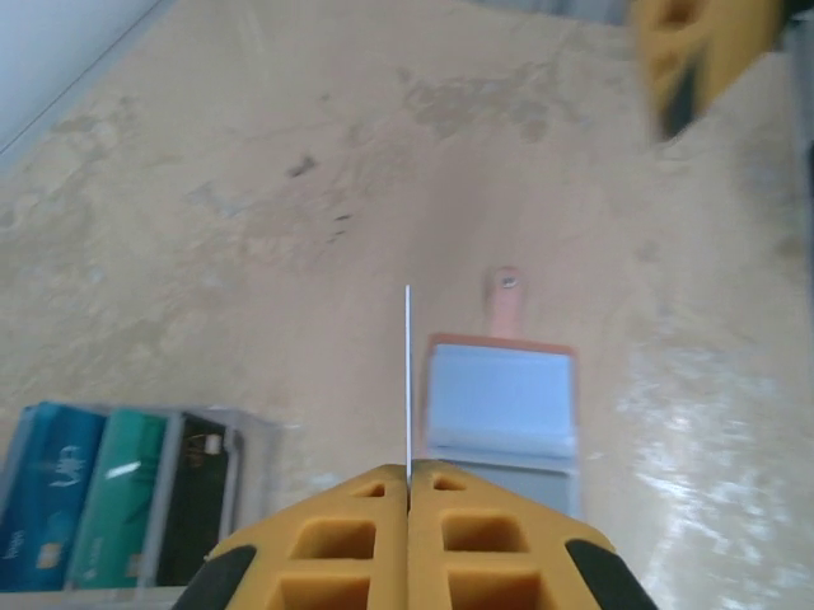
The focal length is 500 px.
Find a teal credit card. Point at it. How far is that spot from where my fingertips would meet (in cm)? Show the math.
Where the fingertips would meet: pixel (406, 482), depth ≈ 9.4 cm
Teal credit card: pixel (106, 562), depth ≈ 24.6 cm
Forward = object depth - fingertip depth = 24.6 - 9.4 = 15.2 cm
Right of the fingertips ≈ -14.9 cm
Down from the fingertips ≈ 9.7 cm
Total distance = √(forward² + right² + down²) = √(15.2² + (-14.9)² + 9.7²) = 23.4 cm
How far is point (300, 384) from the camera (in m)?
0.352
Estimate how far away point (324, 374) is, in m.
0.356
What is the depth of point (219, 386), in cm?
35.2
